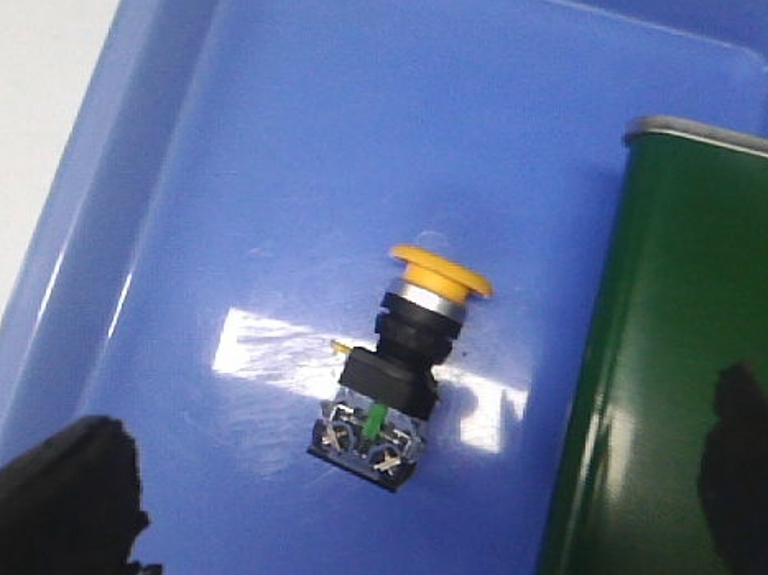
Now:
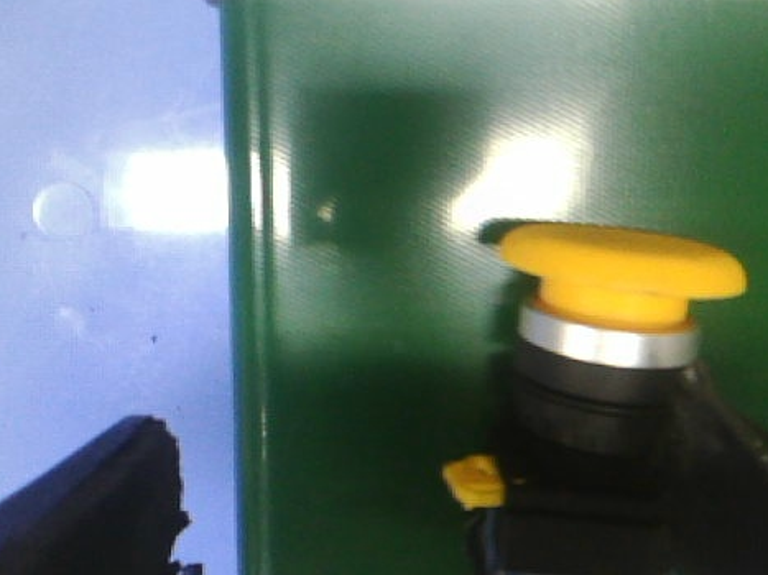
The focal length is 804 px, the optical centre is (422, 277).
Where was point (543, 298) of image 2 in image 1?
moved
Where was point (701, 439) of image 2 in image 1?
on the gripper
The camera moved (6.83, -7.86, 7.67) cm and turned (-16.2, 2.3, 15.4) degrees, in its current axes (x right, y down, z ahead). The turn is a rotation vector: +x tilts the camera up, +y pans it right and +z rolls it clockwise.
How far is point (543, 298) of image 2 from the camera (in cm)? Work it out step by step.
In image 1: it moved, so can't triangulate
Depth by eye: about 14.6 cm
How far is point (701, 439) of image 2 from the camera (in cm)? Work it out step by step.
In image 1: it moves with the camera, so can't triangulate
Depth by eye: about 10.1 cm
